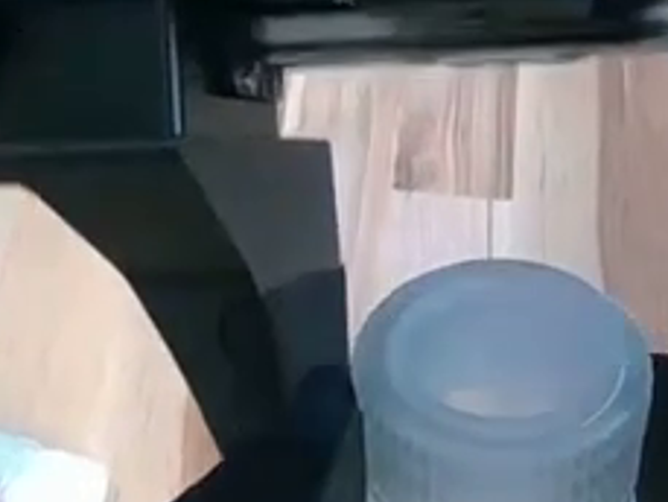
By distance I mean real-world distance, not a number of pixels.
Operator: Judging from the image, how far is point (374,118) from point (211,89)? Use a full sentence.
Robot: The distance of point (374,118) from point (211,89) is about 26.3cm.
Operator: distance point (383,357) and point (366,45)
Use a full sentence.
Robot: Point (383,357) and point (366,45) are 3.8cm apart.
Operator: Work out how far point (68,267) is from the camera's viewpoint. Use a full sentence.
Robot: Point (68,267) lies at roughly 34.1cm from the camera.
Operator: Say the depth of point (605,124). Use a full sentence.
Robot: From the viewpoint of this photo, point (605,124) is 36.0cm away.
